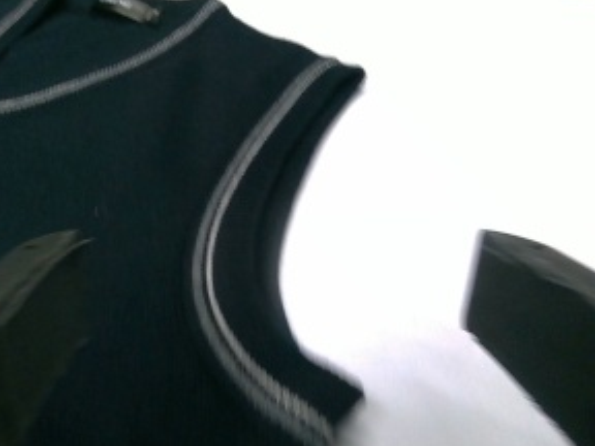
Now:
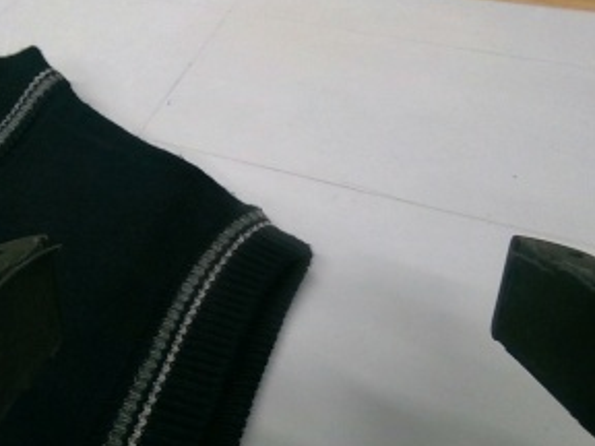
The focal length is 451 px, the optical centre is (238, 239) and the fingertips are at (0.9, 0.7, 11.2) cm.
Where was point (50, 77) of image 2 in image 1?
[214, 7]
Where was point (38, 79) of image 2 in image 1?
[206, 8]
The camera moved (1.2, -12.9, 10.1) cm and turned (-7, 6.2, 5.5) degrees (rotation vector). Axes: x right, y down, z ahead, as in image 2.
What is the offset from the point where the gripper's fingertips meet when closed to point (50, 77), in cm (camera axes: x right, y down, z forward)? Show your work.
Same point in image 1: (214, 7)
Lens distortion: small
With the camera's turn undone = (214, 7) rotated by (7, -6.2, -5.5) degrees = (134, -66)
Disparity in y = -66 − 77 = -143 px
Pixels from centre = -66 − 239 = -305 px
Depth = (focal length × move down − pixels from centre × move ahead) / disparity = (451 × (-12.9) − (-305) × 10.1) / (-143) = (-5817.9 − (-3080.5)) / (-143) = -2737.4 / (-143) = 19.1 cm
Right of the camera = (x − centre x) × depth / focal length = (50 − 238) × 19.1 / 451 = -8.0 cm
Down from the camera = (y − centre y) × depth / focal length = (77 − 239) × 19.1 / 451 = -6.9 cm
Offset = (right, down, depth) − fingertips = (-8.0, -6.9, 19.1) − (0.9, 0.7, 11.2) = (-8.9, -7.6, 7.9) cm
Between the fingers? no
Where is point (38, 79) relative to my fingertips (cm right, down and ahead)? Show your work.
Same point in image 1: (206, 8)
Lens distortion: small
With the camera's turn undone = (206, 8) rotated by (7, -6.2, -5.5) degrees = (125, -64)
Disparity in y = -64 − 79 = -143 px
Pixels from centre = -64 − 239 = -303 px
Depth = (focal length × move down − pixels from centre × move ahead) / disparity = (451 × (-12.9) − (-303) × 10.1) / (-143) = (-5817.9 − (-3060.3)) / (-143) = -2757.6 / (-143) = 19.3 cm
Right of the camera ≈ -8.7 cm
Down from the camera ≈ -6.9 cm
Offset = (right, down, depth) − fingertips = (-8.7, -6.9, 19.3) − (0.9, 0.7, 11.2) = (-9.6, -7.6, 8.1) cm
Between the fingers? no
